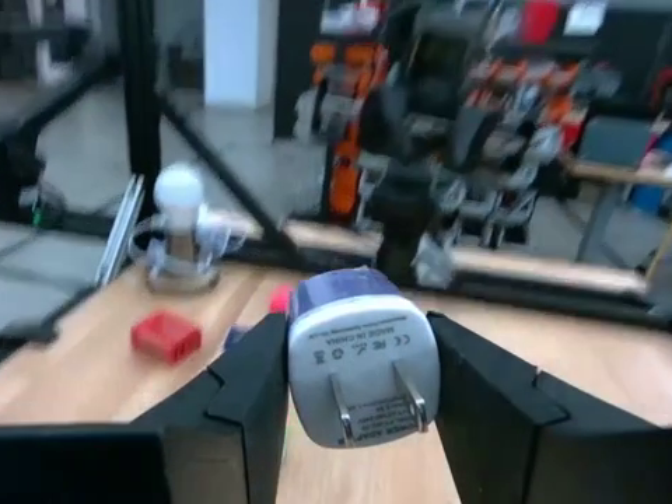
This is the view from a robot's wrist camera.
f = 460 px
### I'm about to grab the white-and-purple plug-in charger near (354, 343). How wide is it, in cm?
Close to 2.9 cm.

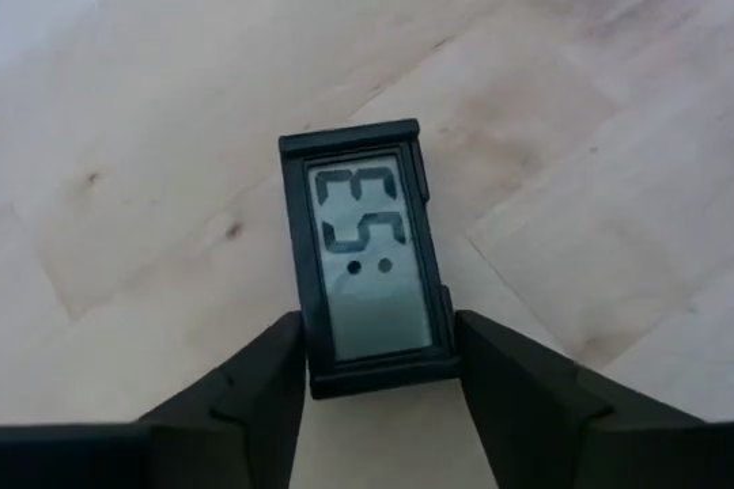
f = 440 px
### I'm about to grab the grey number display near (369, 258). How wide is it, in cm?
Close to 3.2 cm.

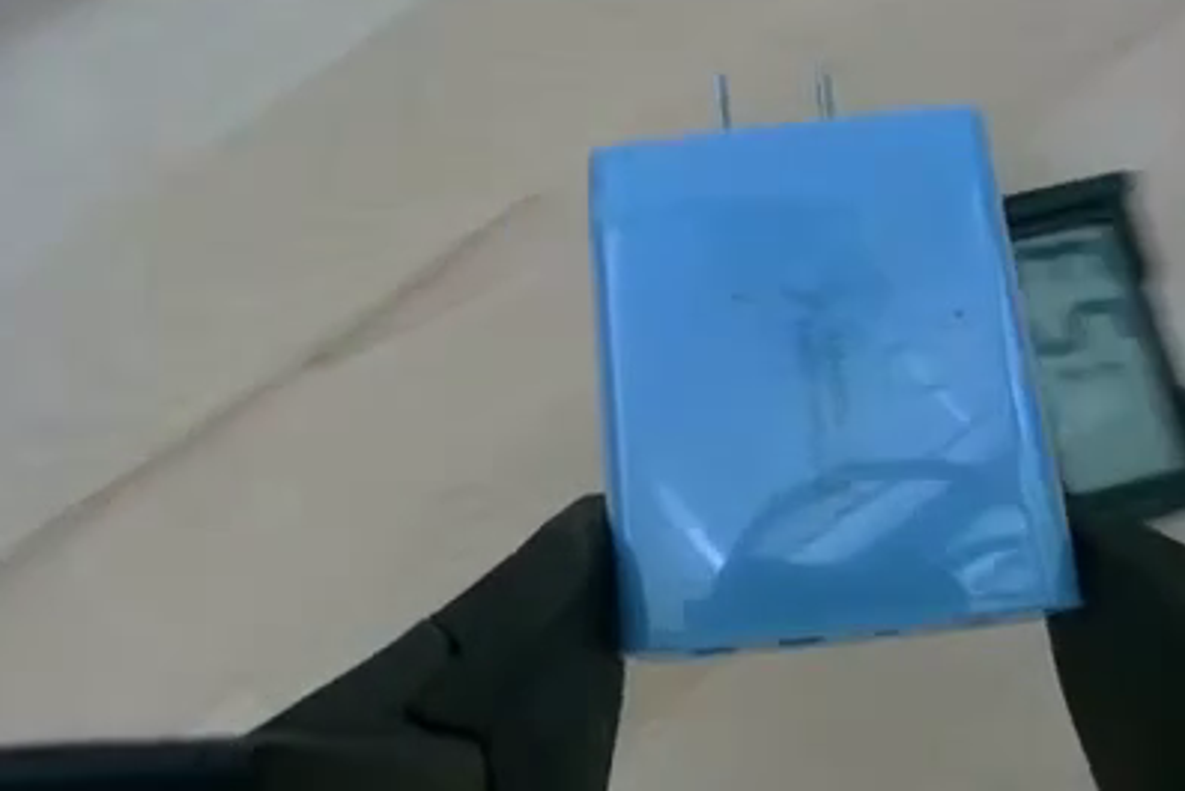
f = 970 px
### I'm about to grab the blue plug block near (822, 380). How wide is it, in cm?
Close to 4.3 cm.

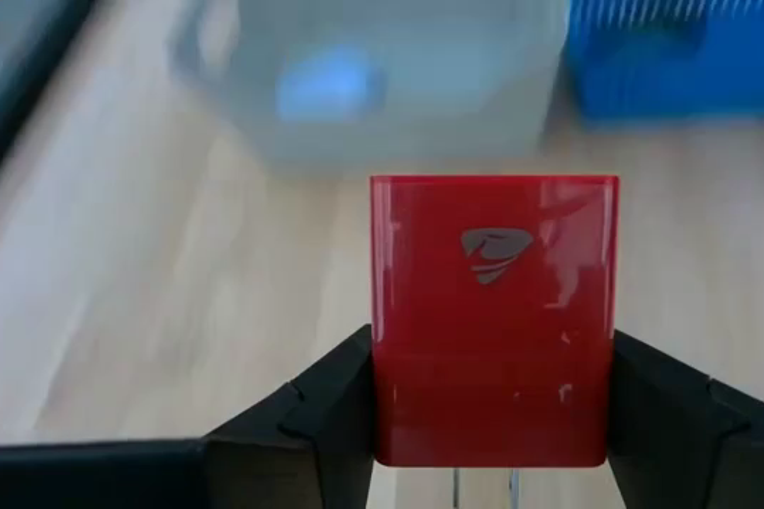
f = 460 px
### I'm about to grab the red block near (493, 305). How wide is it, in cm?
Close to 4.3 cm.

